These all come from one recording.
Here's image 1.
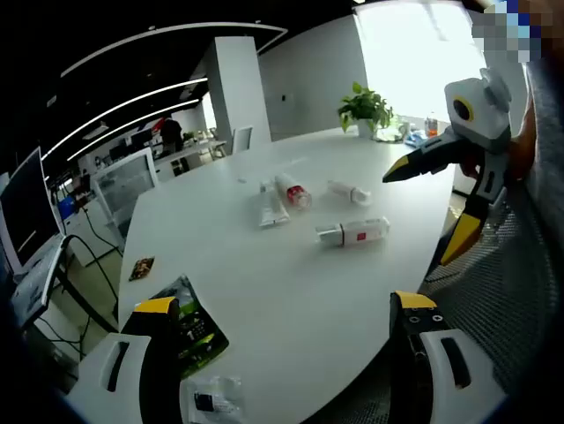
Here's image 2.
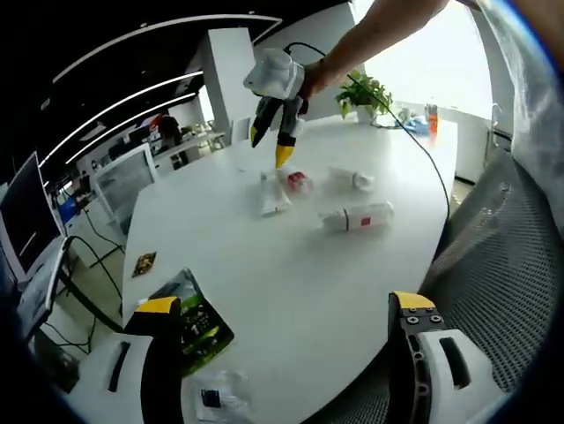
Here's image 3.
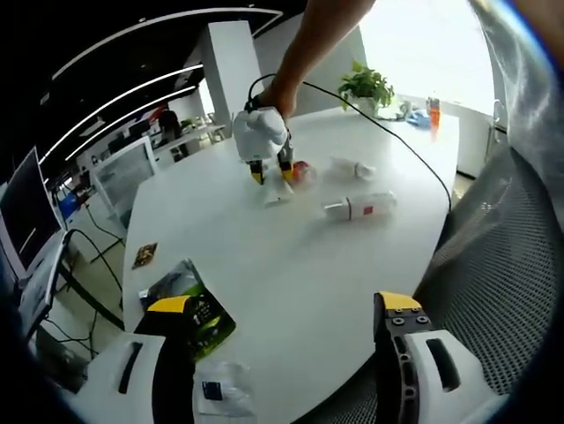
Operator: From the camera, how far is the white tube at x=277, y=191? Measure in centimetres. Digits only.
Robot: 39
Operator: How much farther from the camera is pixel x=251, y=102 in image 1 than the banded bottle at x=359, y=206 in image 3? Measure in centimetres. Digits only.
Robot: 230
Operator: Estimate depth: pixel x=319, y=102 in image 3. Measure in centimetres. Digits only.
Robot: 260
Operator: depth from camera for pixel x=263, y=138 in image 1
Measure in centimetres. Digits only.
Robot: 292
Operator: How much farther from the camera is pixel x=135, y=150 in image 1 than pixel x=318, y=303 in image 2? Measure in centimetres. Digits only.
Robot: 324
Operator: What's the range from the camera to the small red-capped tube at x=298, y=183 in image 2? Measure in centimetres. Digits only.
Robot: 39
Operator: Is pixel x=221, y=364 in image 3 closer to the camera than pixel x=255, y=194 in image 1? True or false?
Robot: true
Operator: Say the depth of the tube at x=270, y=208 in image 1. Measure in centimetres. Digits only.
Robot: 39
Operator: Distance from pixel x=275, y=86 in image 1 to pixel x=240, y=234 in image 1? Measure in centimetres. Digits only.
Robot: 362
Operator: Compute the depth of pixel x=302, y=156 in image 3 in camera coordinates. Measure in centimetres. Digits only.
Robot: 55
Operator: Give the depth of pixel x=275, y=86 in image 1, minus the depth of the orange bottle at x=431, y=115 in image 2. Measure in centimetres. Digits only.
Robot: 232
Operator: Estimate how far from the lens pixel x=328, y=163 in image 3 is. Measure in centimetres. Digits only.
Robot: 46
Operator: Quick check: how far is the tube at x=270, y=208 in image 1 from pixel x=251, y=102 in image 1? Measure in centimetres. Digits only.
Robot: 281
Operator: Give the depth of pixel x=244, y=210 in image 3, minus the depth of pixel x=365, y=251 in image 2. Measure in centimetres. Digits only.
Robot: 12
